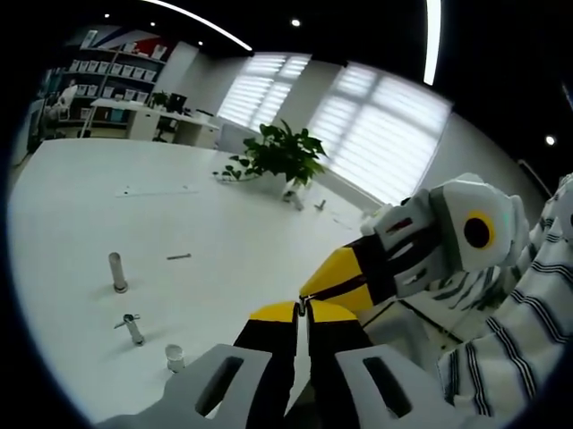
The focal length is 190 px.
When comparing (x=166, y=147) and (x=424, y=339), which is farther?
(x=166, y=147)

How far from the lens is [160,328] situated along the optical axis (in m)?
0.176

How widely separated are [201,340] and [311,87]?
3244 millimetres

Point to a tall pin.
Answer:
(117, 272)

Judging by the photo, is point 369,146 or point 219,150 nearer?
point 219,150

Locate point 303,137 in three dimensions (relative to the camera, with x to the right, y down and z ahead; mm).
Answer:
(22, -389, 844)

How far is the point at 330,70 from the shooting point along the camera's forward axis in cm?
231.2

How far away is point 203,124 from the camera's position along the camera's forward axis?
8.371ft

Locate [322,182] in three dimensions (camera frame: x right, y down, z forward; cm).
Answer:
(31.8, -49.1, 253.3)

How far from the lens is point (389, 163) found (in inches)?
85.42

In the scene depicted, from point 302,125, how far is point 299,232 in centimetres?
242.0

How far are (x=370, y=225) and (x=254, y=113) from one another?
3.687 m

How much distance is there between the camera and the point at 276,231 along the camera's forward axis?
612mm

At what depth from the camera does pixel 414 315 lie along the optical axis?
0.235 meters

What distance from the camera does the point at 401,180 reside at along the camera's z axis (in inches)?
83.92

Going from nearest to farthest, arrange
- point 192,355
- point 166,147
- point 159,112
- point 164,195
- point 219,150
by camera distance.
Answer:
point 192,355, point 164,195, point 166,147, point 219,150, point 159,112

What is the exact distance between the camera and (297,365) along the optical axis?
0.234m

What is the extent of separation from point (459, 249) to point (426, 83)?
299.9cm
